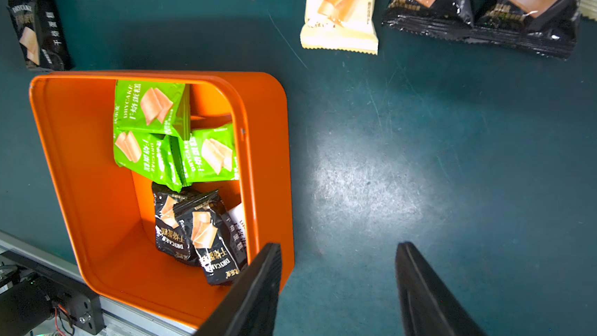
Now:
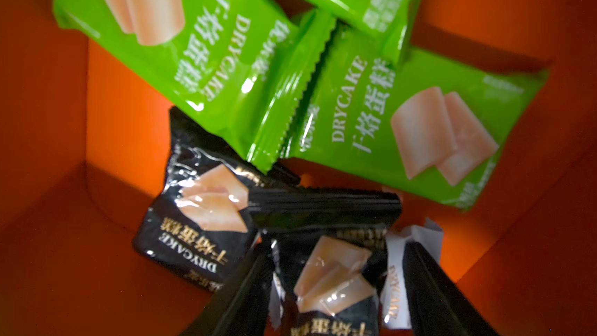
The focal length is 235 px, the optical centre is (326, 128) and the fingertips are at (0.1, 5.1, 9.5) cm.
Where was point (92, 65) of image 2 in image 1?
[133, 176]
